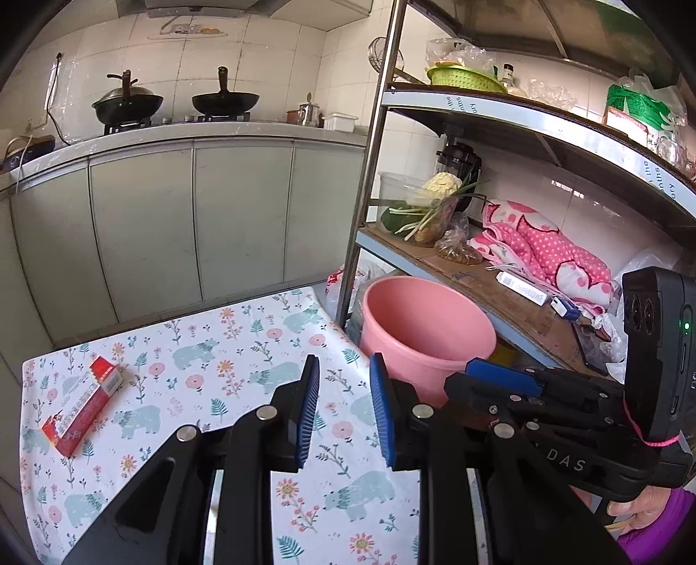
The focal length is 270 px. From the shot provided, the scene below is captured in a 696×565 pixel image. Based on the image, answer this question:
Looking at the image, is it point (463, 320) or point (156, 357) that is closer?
point (156, 357)

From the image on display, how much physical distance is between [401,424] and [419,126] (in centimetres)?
111.9

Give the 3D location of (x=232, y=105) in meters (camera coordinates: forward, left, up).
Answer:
(0.837, 0.475, 0.795)

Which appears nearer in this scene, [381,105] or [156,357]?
[156,357]

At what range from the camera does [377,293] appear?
1.484ft

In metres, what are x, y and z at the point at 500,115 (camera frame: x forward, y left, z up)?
(0.345, -0.282, 0.330)

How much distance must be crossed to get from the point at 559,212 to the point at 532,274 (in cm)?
23.8

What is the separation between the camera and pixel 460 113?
41.1 centimetres

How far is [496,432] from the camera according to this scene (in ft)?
0.211

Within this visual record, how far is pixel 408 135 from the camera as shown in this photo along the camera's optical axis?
0.945m

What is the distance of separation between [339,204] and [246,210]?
0.452m

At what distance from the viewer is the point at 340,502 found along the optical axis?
18.7 centimetres

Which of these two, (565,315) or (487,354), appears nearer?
(487,354)

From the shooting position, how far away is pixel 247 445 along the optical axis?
0.062m

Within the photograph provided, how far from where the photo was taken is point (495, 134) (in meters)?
0.657

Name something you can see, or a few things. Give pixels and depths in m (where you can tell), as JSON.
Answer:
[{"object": "blender", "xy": [457, 159], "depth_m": 0.667}, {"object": "metal shelf rack", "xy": [474, 278], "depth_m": 0.535}, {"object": "green colander", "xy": [466, 78]}]

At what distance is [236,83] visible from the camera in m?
1.020

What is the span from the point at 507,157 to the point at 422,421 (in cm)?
90.4
